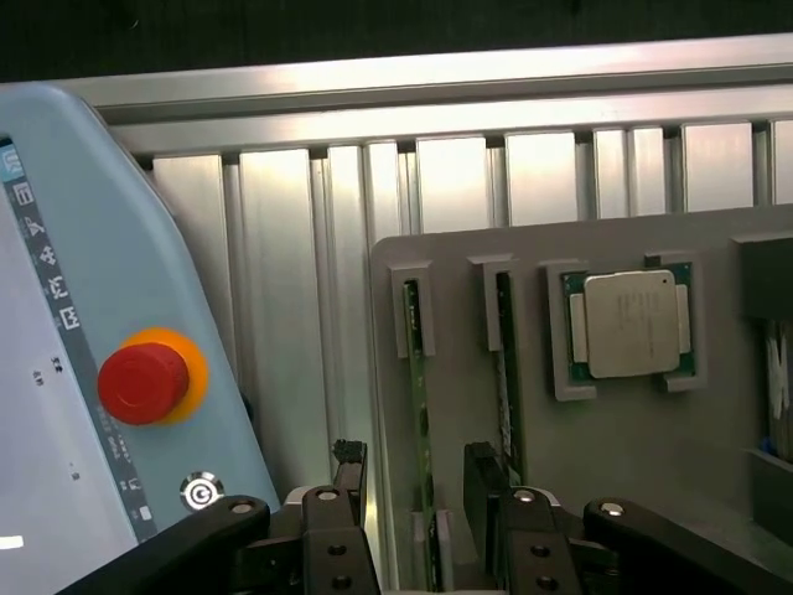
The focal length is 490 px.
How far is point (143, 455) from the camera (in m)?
0.19
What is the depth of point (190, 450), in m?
0.19
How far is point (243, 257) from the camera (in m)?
0.22
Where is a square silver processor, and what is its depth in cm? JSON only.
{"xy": [632, 306], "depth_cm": 20.0}
